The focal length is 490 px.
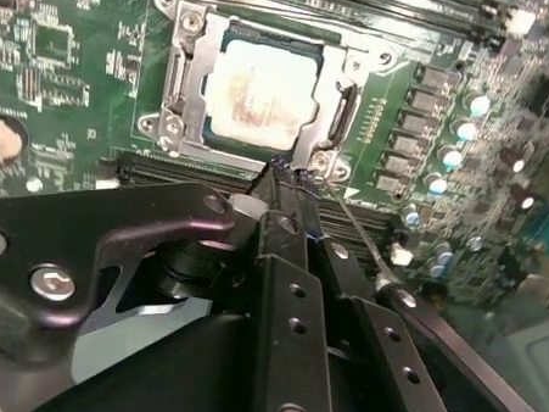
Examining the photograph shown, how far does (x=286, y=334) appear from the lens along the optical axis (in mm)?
78

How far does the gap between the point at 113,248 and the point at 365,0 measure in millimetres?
155

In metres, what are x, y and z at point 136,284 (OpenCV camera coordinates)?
(-0.030, 0.017, 0.103)

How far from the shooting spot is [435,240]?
0.840ft

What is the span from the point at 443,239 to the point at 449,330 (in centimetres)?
15.0

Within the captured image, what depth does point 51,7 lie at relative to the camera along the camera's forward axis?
0.638 ft

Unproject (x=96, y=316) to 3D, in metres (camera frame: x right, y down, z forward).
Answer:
(-0.033, 0.021, 0.088)

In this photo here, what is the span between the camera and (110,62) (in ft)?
0.677

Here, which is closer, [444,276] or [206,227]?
[206,227]

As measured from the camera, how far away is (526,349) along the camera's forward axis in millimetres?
218

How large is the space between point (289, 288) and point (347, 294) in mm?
20

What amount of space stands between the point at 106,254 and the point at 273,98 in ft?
0.455

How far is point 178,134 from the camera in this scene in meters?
0.219

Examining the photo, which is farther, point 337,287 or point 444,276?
point 444,276

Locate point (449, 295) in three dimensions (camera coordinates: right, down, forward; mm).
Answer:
(98, 50, 274)

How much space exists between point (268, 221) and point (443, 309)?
0.603 ft

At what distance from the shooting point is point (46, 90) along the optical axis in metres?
0.213

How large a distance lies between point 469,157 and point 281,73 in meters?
0.098

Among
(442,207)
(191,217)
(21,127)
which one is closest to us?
(191,217)

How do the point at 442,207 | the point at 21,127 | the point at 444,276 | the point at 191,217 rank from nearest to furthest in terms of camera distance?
the point at 191,217 < the point at 21,127 < the point at 442,207 < the point at 444,276

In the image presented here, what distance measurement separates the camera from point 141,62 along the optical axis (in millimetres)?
207

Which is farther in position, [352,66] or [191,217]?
[352,66]

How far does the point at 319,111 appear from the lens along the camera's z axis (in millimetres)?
211
